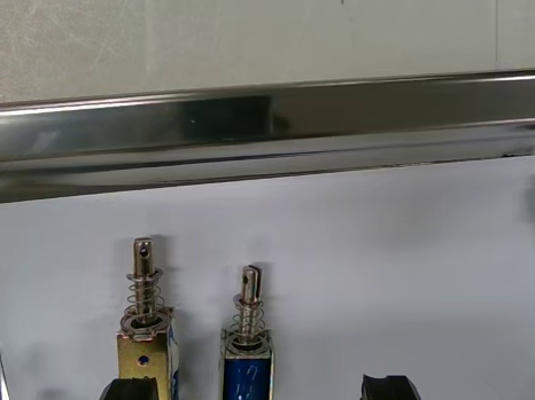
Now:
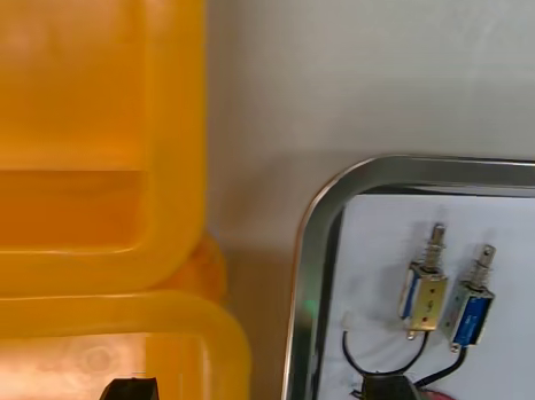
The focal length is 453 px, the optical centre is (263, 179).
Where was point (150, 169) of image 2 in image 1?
out of view
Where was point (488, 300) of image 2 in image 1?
[268, 362]
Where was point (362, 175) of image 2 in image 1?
out of view
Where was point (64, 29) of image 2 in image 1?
out of view
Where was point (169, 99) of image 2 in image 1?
out of view
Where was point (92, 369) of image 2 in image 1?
out of view
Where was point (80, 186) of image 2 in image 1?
out of view
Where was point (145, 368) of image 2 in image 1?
out of view
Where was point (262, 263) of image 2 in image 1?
out of view
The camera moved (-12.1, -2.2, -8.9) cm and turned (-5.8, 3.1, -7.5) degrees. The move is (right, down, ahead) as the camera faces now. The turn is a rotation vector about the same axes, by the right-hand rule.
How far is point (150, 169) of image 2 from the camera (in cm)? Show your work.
Same point in image 1: out of view, so can't triangulate
Depth by eye ≈ 12.6 cm
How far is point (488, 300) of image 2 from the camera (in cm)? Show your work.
Same point in image 1: (268, 362)
Lens distortion: small
With the camera's turn undone = (268, 362) rotated by (5.8, -3.1, 7.5) degrees = (224, 309)
Parallax in x = 224 - 488 = -264 px
Pixels from centre = 224 - 263 = -39 px
Depth = (focal length × move right - pixels from centre × move ahead) / parallax = (453 × (-12.1) - (-39) × (-8.9)) / (-264) = (-5481.3 - 347.1) / (-264) = -5828.4 / (-264) = 22.1 cm
